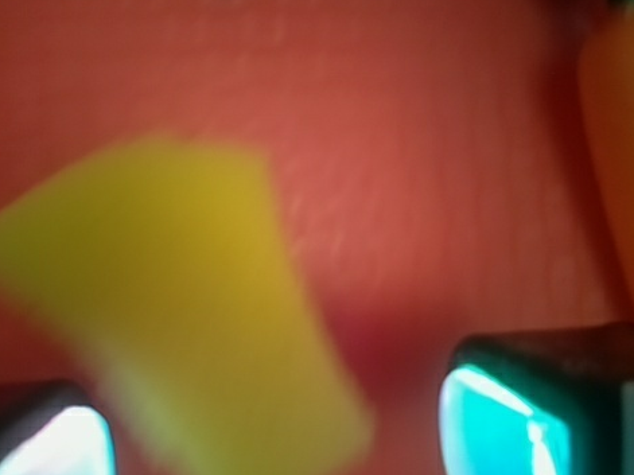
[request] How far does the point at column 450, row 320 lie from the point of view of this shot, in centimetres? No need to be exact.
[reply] about 11 centimetres
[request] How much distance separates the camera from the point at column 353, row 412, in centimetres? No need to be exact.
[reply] about 10 centimetres
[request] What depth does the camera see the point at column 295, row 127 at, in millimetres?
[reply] about 101 millimetres
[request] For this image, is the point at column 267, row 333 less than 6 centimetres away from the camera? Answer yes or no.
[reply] no
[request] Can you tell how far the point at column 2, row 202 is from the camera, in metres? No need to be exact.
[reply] about 0.09 metres
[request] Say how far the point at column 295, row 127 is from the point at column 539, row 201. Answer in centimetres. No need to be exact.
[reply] about 6 centimetres
